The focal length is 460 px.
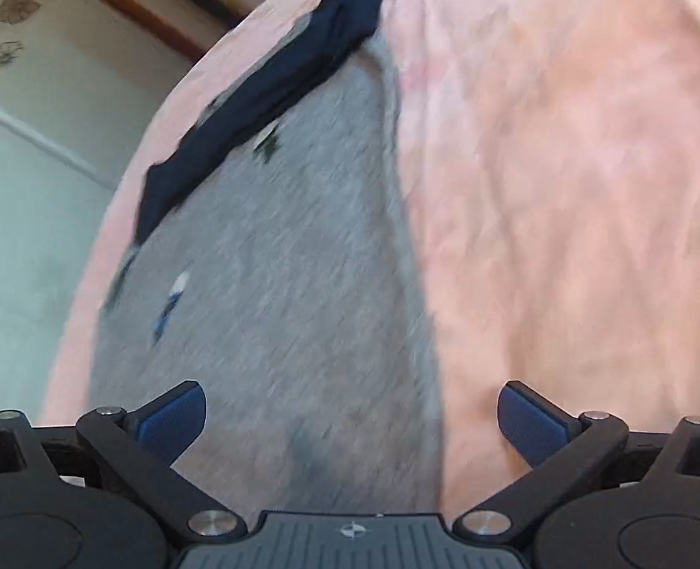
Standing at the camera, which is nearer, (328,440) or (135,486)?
(135,486)

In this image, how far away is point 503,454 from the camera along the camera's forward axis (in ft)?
0.427

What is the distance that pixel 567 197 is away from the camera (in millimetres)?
153

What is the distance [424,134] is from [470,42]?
0.223ft

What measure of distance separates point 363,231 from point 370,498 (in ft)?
0.411

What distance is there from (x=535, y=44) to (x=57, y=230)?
1.119 m

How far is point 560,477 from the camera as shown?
0.068m

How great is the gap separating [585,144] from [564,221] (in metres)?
0.035

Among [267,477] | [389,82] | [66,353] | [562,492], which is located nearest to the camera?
[562,492]

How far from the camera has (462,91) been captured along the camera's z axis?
0.222 metres

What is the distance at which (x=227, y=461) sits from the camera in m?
0.223

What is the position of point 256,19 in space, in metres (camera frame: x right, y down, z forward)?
(-0.159, -0.452, 0.699)

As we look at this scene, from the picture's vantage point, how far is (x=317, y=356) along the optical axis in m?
0.211

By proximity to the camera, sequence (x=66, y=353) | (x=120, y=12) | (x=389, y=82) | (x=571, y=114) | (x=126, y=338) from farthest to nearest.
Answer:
1. (x=120, y=12)
2. (x=66, y=353)
3. (x=126, y=338)
4. (x=389, y=82)
5. (x=571, y=114)

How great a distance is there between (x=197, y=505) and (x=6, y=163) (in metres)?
1.227

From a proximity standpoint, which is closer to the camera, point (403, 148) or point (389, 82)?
point (403, 148)

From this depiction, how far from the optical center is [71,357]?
594 millimetres

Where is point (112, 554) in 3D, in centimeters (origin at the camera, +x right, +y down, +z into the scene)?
(-3.0, 3.4, 4.7)

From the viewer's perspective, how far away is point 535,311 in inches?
5.72

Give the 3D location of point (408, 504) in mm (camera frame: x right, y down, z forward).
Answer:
(20, 73, 144)

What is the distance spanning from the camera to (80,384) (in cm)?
50.7

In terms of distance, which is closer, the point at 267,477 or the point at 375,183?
the point at 267,477

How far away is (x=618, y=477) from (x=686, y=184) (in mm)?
99
